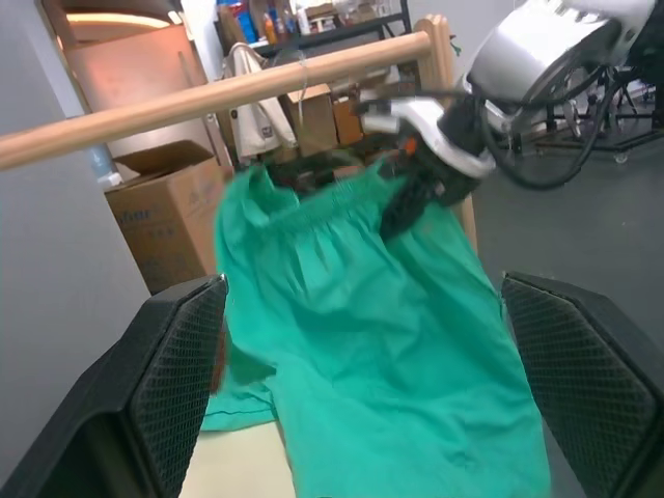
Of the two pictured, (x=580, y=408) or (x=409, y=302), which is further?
(x=409, y=302)

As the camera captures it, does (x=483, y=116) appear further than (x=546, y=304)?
Yes

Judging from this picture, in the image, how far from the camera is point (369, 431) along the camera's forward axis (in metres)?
0.352

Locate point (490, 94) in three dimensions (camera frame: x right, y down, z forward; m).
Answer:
(0.112, -0.112, 0.290)

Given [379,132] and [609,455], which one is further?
[379,132]

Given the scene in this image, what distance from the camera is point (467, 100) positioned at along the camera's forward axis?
0.300m

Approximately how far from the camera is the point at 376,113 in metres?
0.330

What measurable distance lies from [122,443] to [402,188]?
31.3cm

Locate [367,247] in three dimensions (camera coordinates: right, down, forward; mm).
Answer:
(33, -3, 386)

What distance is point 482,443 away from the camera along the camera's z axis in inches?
13.56

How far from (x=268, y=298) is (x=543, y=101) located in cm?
29.3

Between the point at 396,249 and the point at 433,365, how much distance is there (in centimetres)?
11.4

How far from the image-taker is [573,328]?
0.246 ft

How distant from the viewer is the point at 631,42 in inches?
10.70

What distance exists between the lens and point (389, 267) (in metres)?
0.381

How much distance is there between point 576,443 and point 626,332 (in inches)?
0.99

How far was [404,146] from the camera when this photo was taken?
0.331m
